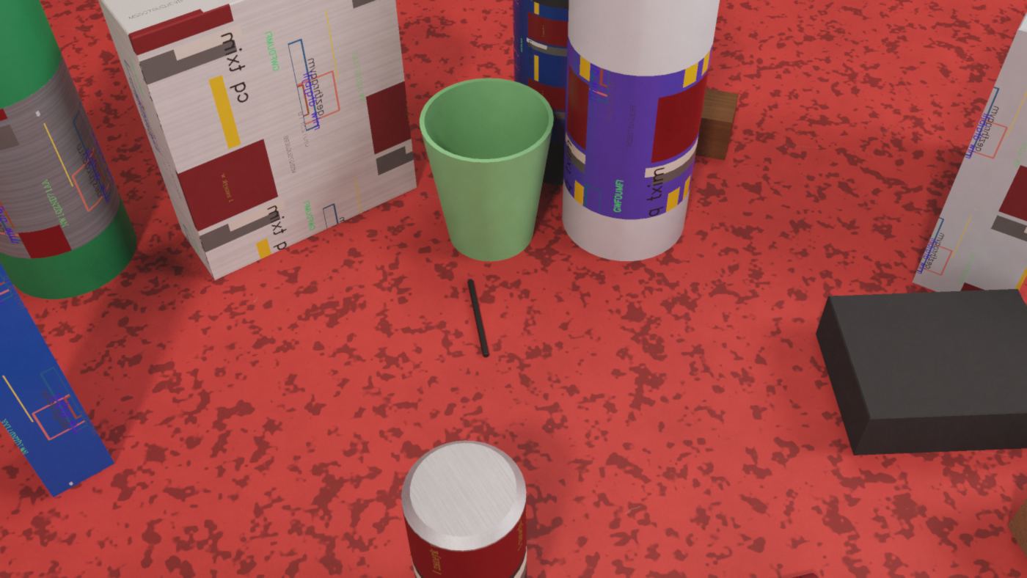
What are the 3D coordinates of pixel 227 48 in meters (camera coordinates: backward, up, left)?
(-0.581, 0.140, 0.166)

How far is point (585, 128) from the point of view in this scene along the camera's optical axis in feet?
2.054

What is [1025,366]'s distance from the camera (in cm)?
58.1

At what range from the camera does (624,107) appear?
1.961 feet

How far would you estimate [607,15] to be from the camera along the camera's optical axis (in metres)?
0.558

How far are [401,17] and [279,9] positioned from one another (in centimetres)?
32.7

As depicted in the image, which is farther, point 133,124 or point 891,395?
point 133,124

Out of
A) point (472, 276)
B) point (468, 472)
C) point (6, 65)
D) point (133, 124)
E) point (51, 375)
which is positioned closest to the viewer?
point (468, 472)

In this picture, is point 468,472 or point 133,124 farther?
point 133,124

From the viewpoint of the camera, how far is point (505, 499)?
419 mm

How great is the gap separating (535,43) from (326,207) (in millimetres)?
185

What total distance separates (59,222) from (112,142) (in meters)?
0.172

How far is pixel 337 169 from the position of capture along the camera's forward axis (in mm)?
690

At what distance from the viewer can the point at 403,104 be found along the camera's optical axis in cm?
68.8

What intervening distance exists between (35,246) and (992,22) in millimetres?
794

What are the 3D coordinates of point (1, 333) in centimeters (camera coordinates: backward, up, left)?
(-48.5, -2.1, 24.8)

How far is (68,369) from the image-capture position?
637 millimetres
